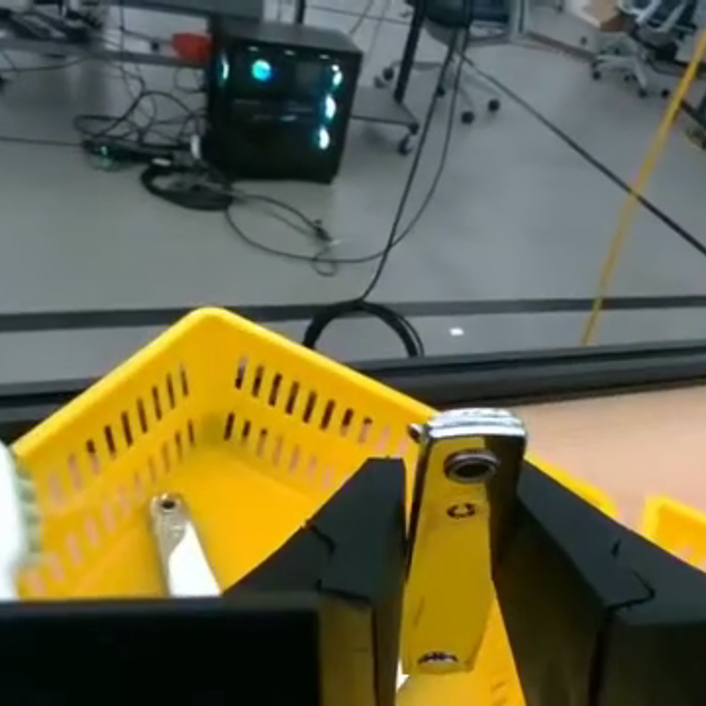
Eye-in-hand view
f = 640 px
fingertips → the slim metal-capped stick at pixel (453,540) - 0.02 m
